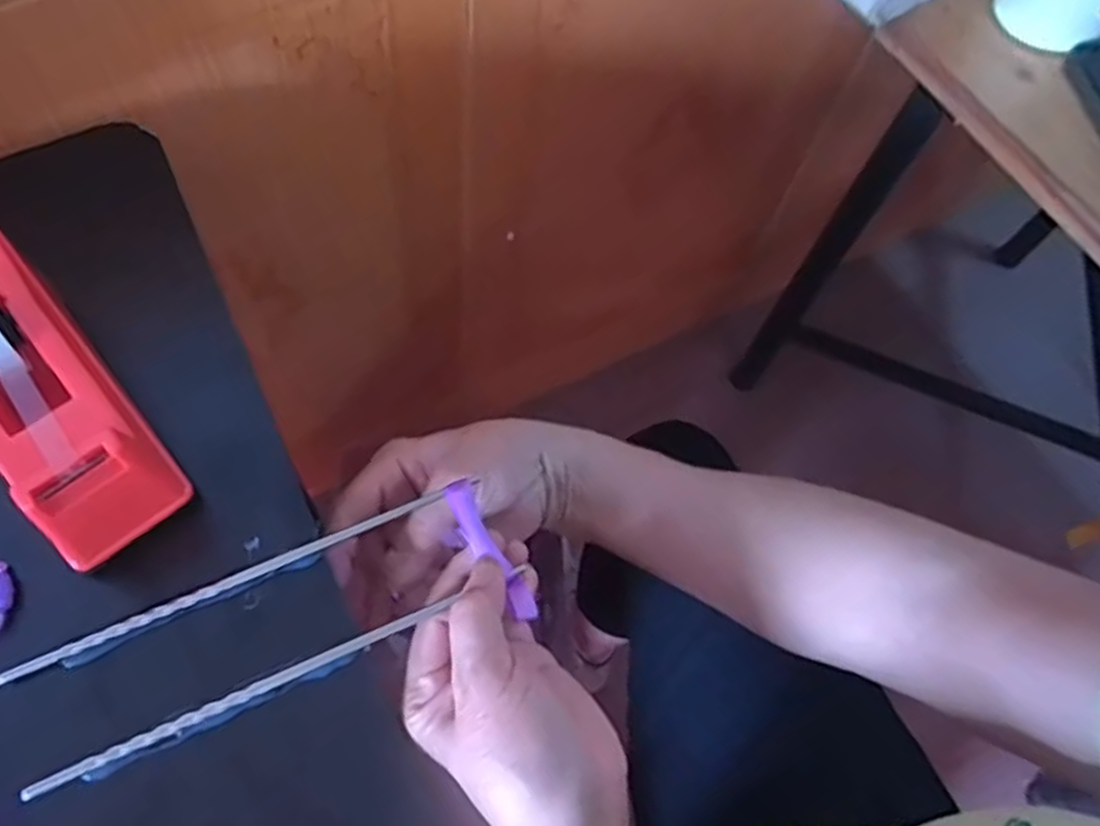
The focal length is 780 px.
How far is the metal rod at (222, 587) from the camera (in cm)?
34.7
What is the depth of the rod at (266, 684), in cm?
33.3
